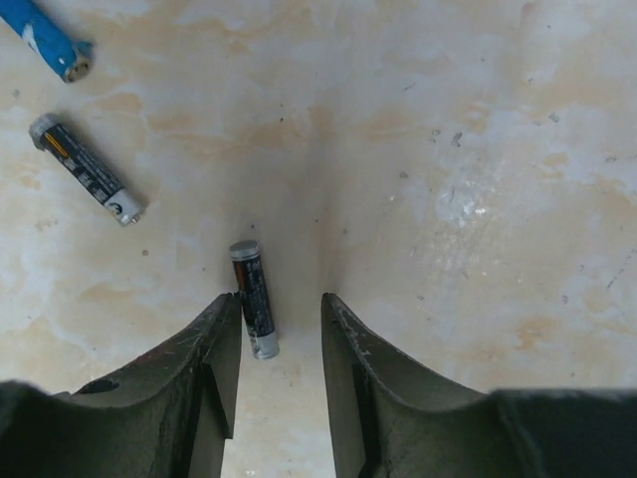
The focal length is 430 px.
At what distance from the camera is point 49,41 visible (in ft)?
0.396

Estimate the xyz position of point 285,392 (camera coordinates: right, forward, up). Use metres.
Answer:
(-0.013, 0.166, -0.060)

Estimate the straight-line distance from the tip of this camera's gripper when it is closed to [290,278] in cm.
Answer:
0.9

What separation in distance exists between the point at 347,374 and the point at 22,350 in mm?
151

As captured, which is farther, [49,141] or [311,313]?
[311,313]

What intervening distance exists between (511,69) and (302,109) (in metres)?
0.062

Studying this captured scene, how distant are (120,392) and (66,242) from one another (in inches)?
4.22

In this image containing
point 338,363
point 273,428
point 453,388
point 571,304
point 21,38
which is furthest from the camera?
point 273,428

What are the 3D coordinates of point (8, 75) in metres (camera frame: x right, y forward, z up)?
(-0.101, 0.133, 0.053)

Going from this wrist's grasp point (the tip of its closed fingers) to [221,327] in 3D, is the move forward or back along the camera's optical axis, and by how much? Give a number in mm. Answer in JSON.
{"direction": "back", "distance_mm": 42}

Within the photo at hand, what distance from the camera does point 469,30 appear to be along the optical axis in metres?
0.126

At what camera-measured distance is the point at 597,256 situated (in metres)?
0.146

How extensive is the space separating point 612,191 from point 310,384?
0.397 ft

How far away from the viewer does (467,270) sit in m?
0.149

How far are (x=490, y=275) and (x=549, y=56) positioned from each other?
0.226 ft

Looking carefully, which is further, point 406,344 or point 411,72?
point 406,344

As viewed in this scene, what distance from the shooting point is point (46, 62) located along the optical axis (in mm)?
131

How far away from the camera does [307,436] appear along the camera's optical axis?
173 mm

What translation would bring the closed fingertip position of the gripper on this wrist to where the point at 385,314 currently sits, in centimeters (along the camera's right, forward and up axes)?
(3.8, 0.6, -0.5)

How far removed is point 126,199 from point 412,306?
0.340 ft

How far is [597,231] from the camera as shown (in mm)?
143

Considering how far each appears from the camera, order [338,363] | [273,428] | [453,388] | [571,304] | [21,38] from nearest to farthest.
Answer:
1. [453,388]
2. [338,363]
3. [21,38]
4. [571,304]
5. [273,428]

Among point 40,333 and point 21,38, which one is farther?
point 40,333

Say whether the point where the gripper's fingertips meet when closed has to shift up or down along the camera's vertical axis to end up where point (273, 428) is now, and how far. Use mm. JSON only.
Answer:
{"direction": "down", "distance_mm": 55}

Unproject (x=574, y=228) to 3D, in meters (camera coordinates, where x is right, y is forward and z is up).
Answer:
(0.082, 0.143, 0.003)

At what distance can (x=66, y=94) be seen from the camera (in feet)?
0.440

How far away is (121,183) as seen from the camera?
14.3 centimetres
